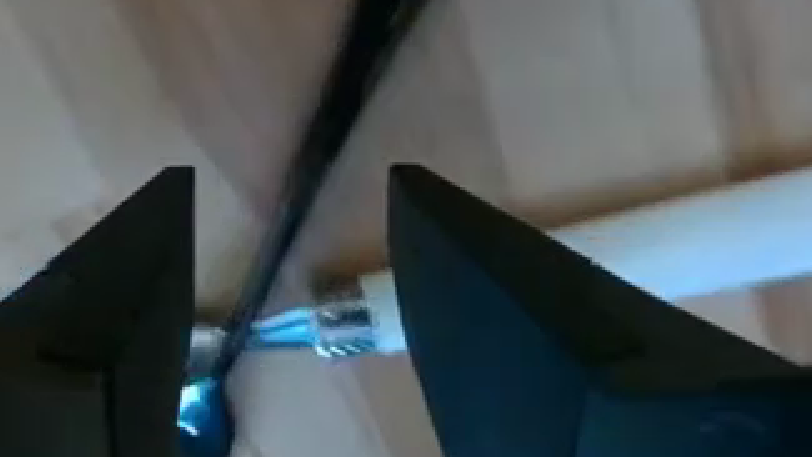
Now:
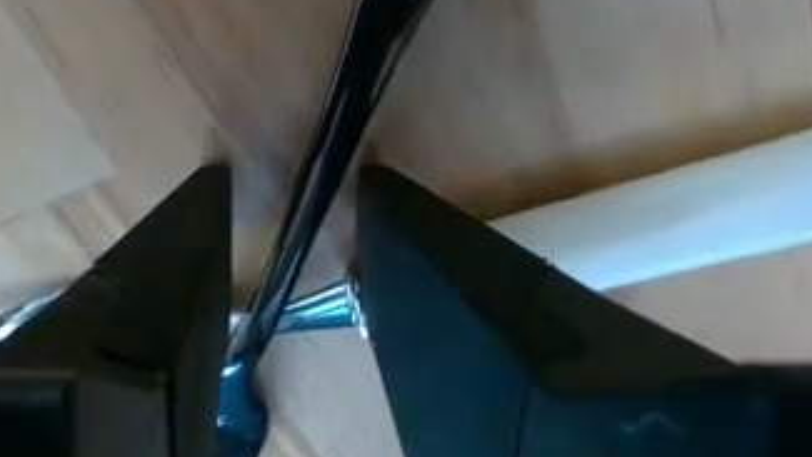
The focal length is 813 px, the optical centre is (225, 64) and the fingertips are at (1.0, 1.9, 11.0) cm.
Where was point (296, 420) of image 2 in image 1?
[254, 435]
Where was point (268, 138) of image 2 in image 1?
[249, 174]
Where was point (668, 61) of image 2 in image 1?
[591, 124]
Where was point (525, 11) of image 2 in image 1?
[473, 78]
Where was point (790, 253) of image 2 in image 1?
[704, 302]
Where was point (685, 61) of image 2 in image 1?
[605, 125]
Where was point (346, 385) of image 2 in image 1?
[301, 402]
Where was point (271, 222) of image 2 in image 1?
[246, 248]
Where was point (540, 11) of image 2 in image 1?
[485, 78]
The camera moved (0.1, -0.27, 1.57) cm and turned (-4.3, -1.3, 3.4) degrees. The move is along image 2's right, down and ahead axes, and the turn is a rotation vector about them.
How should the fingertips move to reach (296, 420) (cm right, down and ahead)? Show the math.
In image 1: (254, 435)
Lens distortion: small
Without the rotation = (254, 435) rotated by (4.3, 1.3, -3.4) degrees = (291, 361)
Parallax in y = 361 - 420 = -59 px
Pixels from centre = 361 - 64 = 297 px
Depth = (focal length * move down - pixels from centre * move ahead) / parallax = (813 * (-0.27) - 297 * 1.57) / (-59) = (-219.51 - 466.29) / (-59) = -685.8 / (-59) = 11.6 cm
Right of the camera = (x - centre x) * depth / focal length = (296 - 225) * 11.6 / 813 = 1.0 cm
Down from the camera = (y - centre y) * depth / focal length = (420 - 64) * 11.6 / 813 = 5.1 cm
From the fingertips = (right, down, depth) - fingertips = (1.0, 5.1, 11.6) - (1.0, 1.9, 11.0) = (0.0, 3.2, 0.6) cm
Is that point where the fingertips would close? no
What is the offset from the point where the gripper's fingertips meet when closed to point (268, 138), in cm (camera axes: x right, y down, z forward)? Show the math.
In image 1: (249, 174)
Lens distortion: small
Without the rotation = (249, 174) rotated by (4.3, 1.3, -3.4) degrees = (272, 110)
Parallax in y = 110 - 138 = -28 px
Pixels from centre = 110 - 64 = 46 px
Depth = (focal length * move down - pixels from centre * move ahead) / parallax = (813 * (-0.27) - 46 * 1.57) / (-28) = (-219.51 - 72.22) / (-28) = -291.73 / (-28) = 10.4 cm
Right of the camera = (x - centre x) * depth / focal length = (268 - 225) * 10.4 / 813 = 0.6 cm
Down from the camera = (y - centre y) * depth / focal length = (138 - 64) * 10.4 / 813 = 0.9 cm
From the fingertips = (right, down, depth) - fingertips = (0.6, 0.9, 10.4) - (1.0, 1.9, 11.0) = (-0.4, -1.0, -0.6) cm
Is that point where the fingertips would close? maybe
